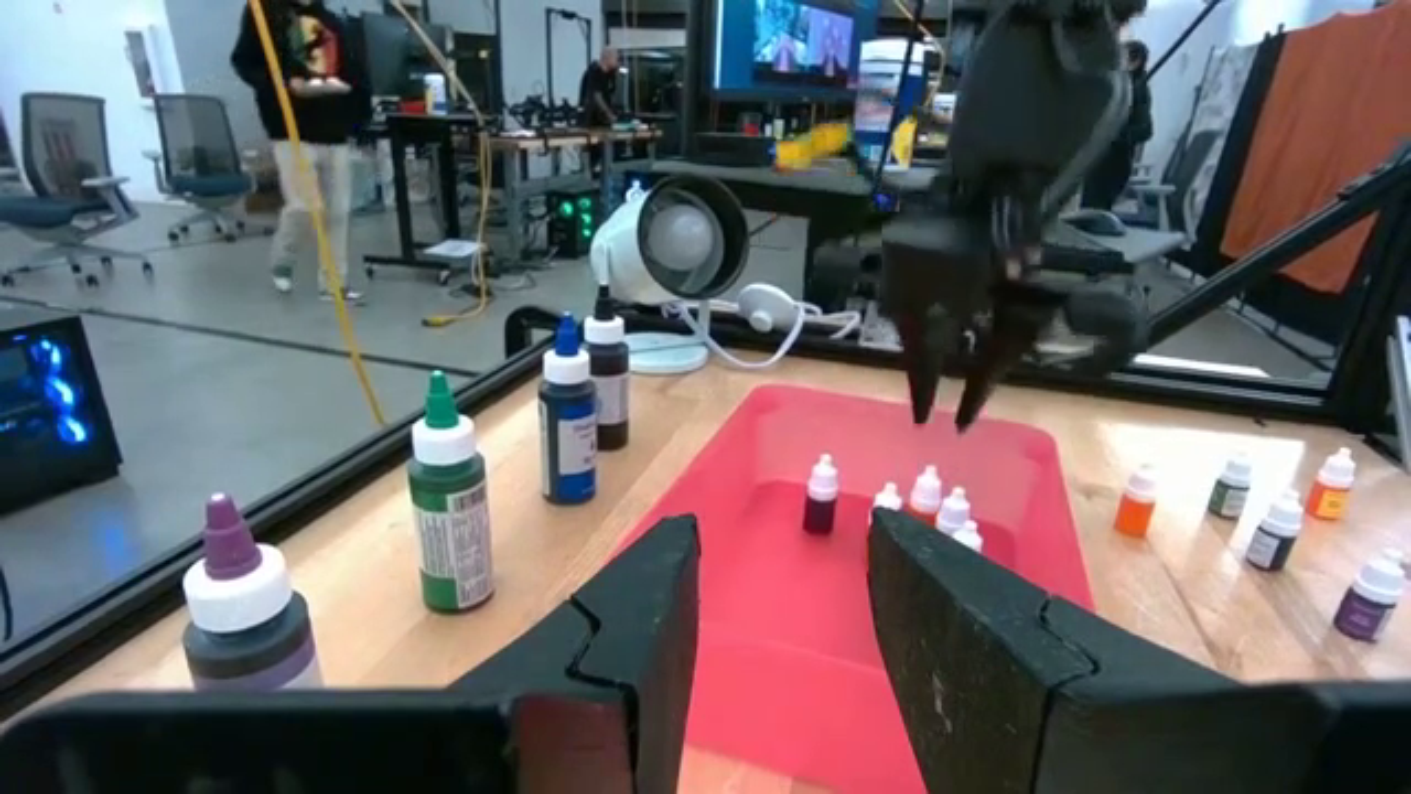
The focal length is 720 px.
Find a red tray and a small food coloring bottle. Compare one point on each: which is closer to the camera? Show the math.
Red tray: at (796, 713), depth ≈ 26.2 cm
Small food coloring bottle: at (1330, 492), depth ≈ 47.0 cm
Compare the depths: 26.2 < 47.0
Closer to the camera: red tray
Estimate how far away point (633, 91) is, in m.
3.878
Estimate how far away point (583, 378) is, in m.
0.423
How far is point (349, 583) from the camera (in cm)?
36.6
